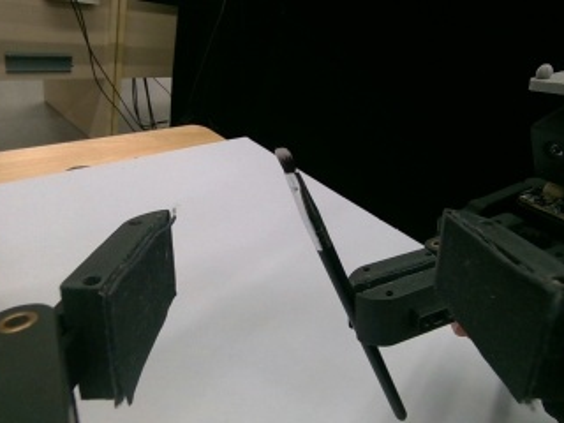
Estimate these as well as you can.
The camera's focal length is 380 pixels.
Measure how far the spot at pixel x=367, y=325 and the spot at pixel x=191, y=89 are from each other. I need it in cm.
149cm
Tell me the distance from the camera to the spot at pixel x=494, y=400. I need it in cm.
That's 30cm.
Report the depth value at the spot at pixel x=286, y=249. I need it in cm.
Maybe 39cm.
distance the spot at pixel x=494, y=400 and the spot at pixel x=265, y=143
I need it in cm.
128cm or so.
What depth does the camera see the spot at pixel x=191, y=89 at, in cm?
Around 148cm.
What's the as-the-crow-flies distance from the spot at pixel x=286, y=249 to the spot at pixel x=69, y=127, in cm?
Looks like 172cm.
